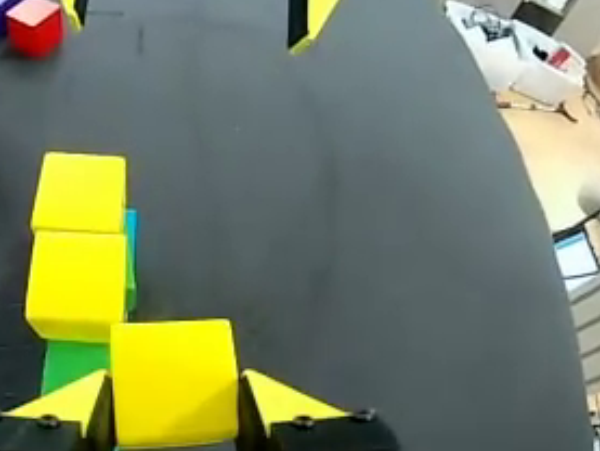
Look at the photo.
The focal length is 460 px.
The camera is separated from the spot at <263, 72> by 330 mm.
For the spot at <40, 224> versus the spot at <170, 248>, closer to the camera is the spot at <40, 224>.
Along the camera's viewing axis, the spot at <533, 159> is 1781 mm out.
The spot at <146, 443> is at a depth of 96 mm.
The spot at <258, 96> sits 315 mm from the camera.
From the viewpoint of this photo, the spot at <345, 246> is 279 mm away.
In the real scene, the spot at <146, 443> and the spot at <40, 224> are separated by 82 mm, point to point.
